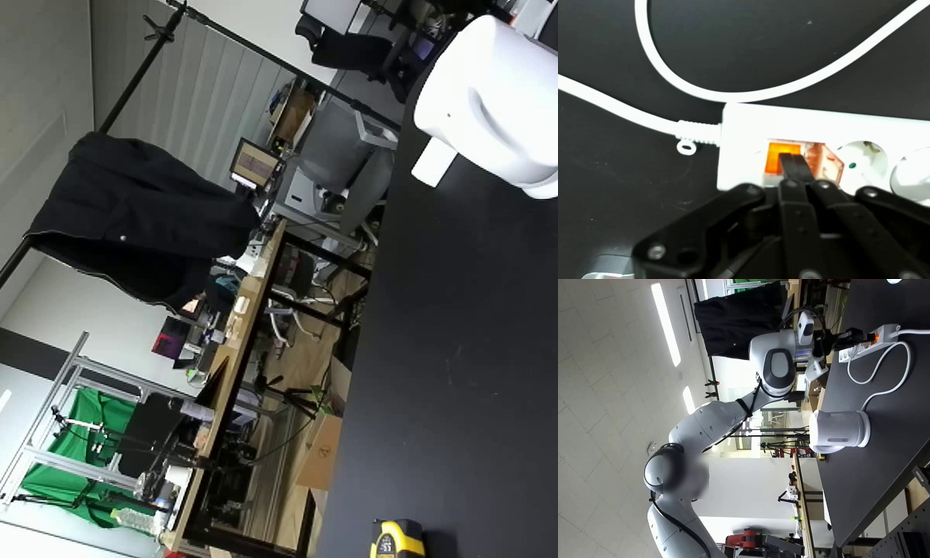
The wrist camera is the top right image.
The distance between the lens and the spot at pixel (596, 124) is 20.1 cm.
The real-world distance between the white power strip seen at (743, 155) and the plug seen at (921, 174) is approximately 10.8 cm.
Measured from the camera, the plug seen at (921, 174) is 17.2 cm away.
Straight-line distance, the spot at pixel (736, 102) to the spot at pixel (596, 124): 10.1 cm.
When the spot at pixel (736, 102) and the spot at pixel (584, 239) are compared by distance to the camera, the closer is the spot at pixel (736, 102).
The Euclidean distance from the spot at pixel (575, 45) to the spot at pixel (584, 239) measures 16.0 cm.
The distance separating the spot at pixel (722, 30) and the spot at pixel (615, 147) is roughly 11.4 cm.
